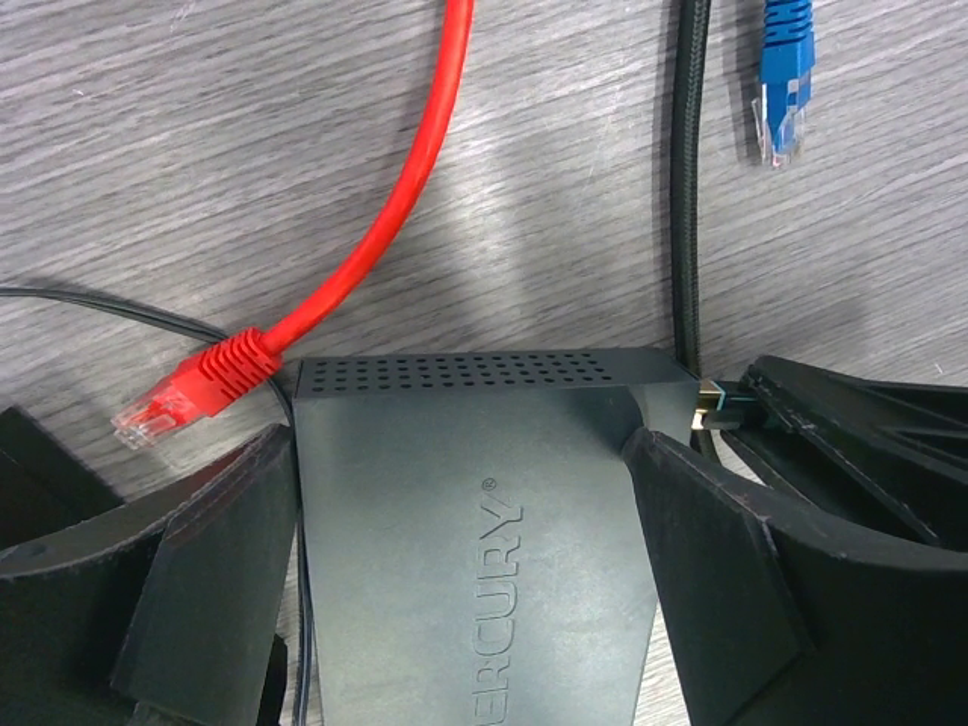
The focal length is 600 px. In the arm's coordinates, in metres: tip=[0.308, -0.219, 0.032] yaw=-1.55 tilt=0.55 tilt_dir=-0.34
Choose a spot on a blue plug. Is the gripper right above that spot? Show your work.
Blue plug: pixel (788, 61)
Going straight down, the gripper lands at: (472, 438)
Error right in the picture ≈ 0.073 m
Error up in the picture ≈ 0.087 m
Picture right, in the arm's axes = (cos(yaw), sin(yaw)) = (cos(-1.55), sin(-1.55)) = (0.021, -1.000)
Picture up, in the arm's axes = (-sin(yaw), cos(yaw)) = (1.000, 0.021)
Move = error right * picture right + error up * picture up = 0.073 * (0.021, -1.000) + 0.087 * (1.000, 0.021) = (0.089, -0.071) m
Goal = tip + move = (0.308, -0.219) + (0.089, -0.071) = (0.397, -0.290) m
Length of the move = sqrt(0.089^2 + (-0.071)^2) = 0.114 m
Lined up (within 0.02 m)? 0.114 >= 0.02, so no
